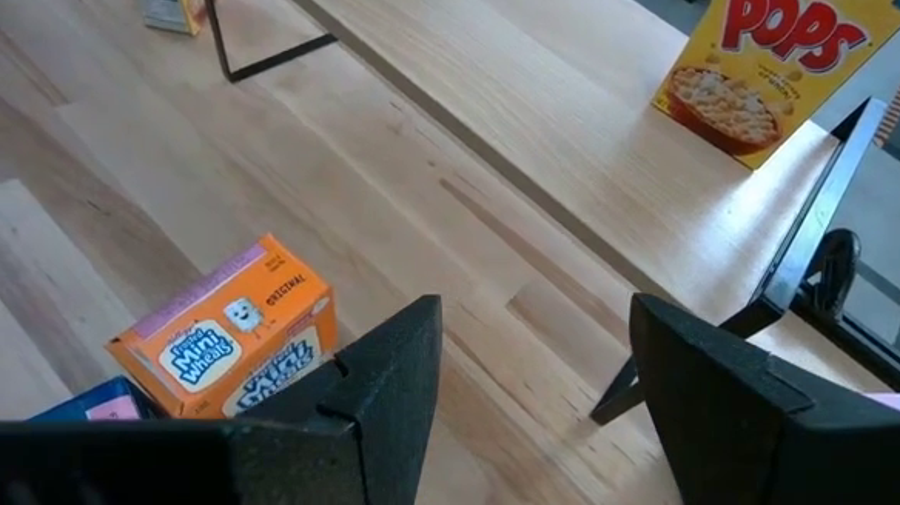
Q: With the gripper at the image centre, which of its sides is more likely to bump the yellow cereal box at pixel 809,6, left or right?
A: right
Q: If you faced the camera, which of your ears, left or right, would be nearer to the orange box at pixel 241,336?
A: right
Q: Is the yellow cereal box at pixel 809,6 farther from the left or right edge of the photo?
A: left
